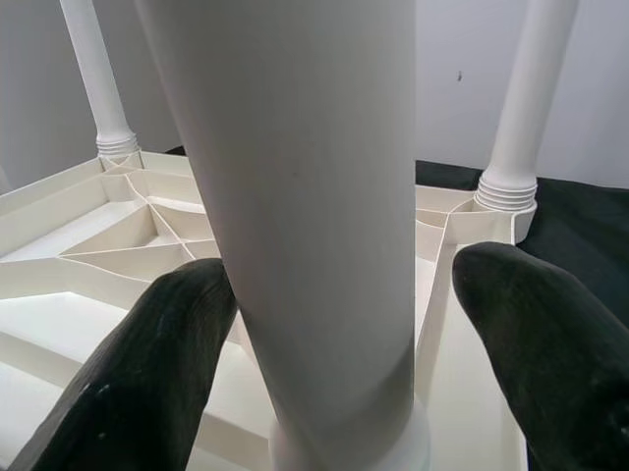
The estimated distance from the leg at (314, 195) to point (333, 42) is 2.1 cm.
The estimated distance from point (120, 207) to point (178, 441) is 43.5 cm.
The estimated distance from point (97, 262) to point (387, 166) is 30.6 cm.
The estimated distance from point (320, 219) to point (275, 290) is 1.7 cm.
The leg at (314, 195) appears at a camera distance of 6.0 cm.
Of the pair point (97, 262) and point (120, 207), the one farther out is point (120, 207).
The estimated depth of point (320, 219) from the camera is 6.1 cm.
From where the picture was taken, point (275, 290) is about 7.0 cm away.
